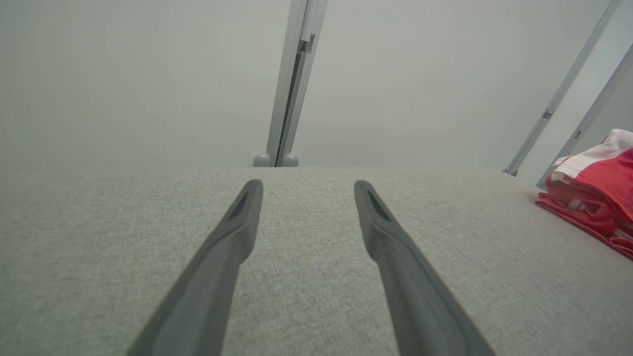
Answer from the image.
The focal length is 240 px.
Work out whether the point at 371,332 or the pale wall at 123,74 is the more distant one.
pale wall at 123,74

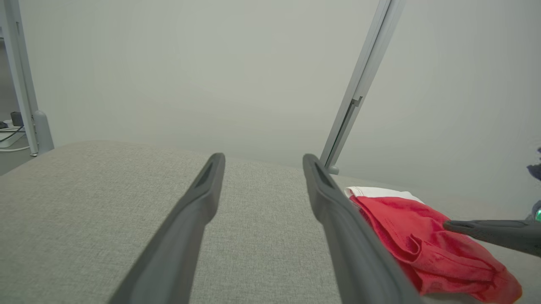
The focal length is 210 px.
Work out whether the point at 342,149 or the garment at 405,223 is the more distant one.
point at 342,149

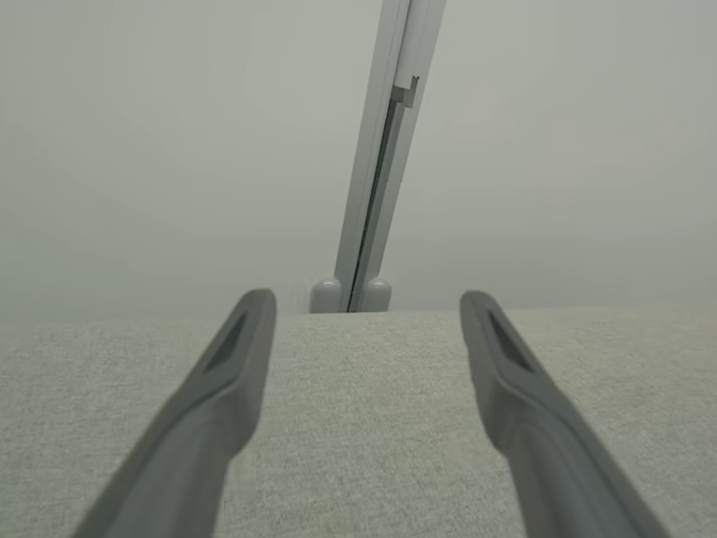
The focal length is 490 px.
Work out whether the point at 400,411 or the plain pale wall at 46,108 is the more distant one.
plain pale wall at 46,108

